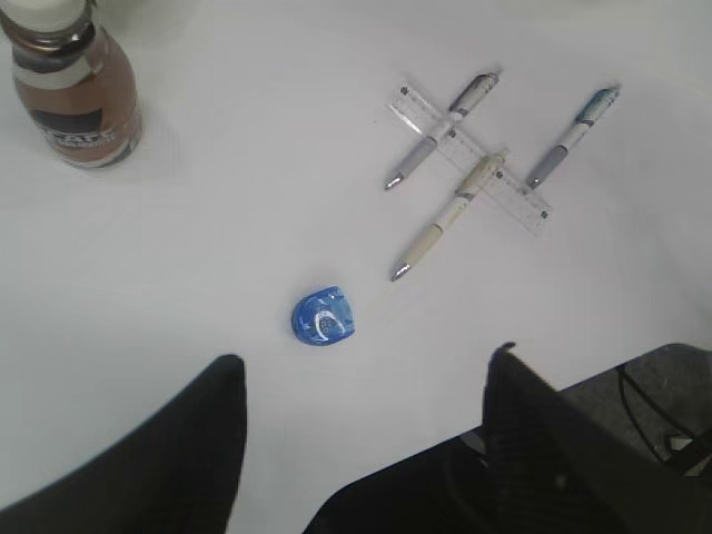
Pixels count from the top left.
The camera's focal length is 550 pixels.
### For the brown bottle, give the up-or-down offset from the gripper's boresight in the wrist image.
up by 53 millimeters

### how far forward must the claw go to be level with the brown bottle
163 millimeters

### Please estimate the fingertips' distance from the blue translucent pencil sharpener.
245 millimeters

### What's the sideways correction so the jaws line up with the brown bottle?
left by 133 millimeters

